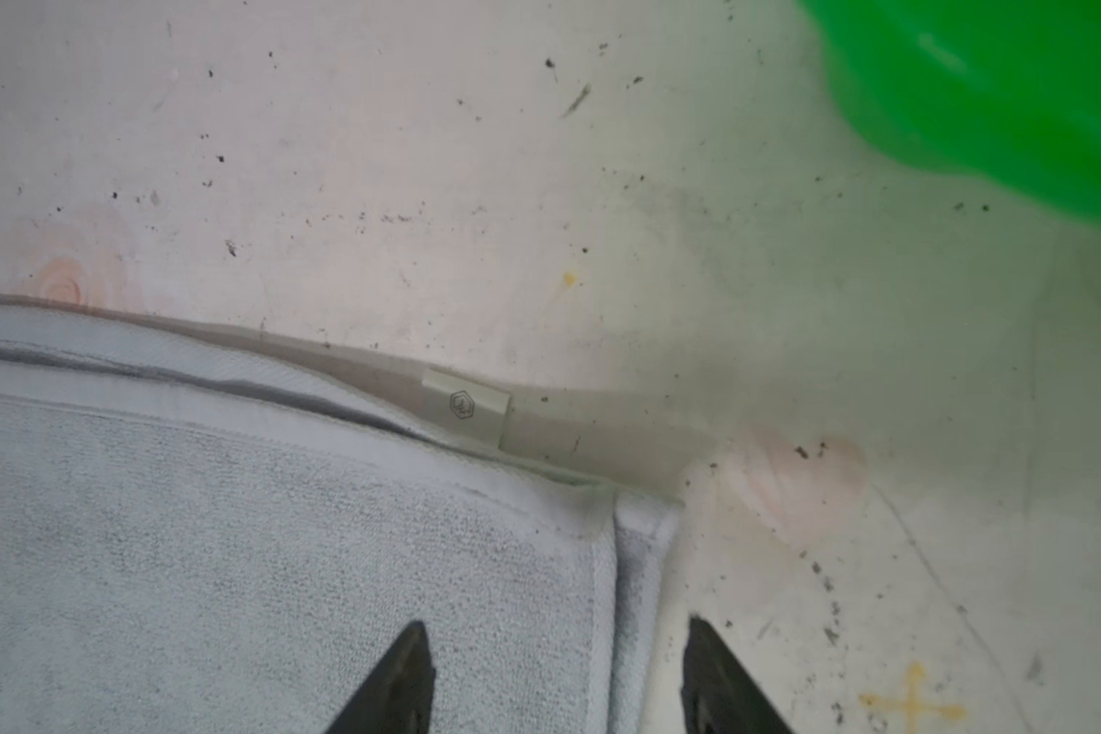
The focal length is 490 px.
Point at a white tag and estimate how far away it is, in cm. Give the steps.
Location: (465, 407)
Endpoints: (423, 393), (504, 421)
Span in pixels = sqrt((504 - 423)^2 + (421 - 393)^2) = 86 px
Physical span ≈ 2.9 cm
Distance = focal length * physical span / span in pixels = 490 * 2.9 / 86 = 16.5 cm
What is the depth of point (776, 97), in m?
0.137
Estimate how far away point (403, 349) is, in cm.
16.5
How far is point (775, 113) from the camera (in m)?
0.137
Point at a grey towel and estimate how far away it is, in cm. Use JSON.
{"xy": [170, 532], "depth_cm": 19.0}
